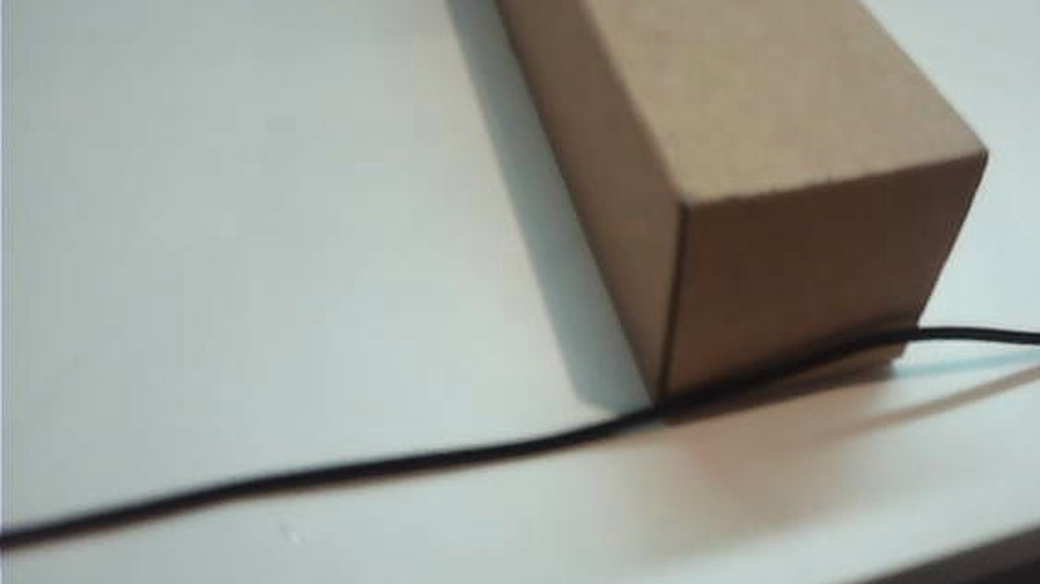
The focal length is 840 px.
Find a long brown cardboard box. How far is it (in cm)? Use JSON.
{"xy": [773, 178], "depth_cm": 16.0}
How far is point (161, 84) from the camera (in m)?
0.271
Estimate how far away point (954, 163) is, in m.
0.166
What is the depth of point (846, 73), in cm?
18.1
